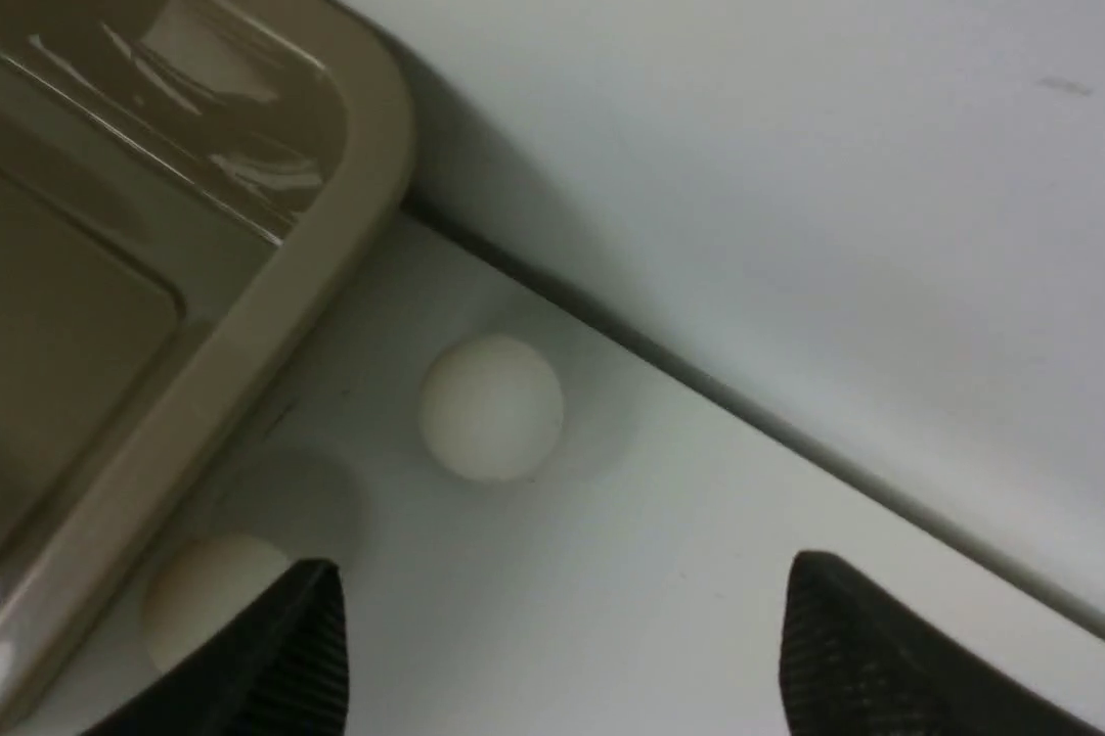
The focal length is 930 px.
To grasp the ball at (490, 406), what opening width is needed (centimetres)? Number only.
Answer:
3.8
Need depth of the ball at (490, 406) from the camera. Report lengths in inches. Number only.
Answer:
9.3
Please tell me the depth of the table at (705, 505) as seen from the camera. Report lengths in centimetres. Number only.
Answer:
26.8
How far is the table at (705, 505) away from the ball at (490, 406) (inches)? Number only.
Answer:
2.9
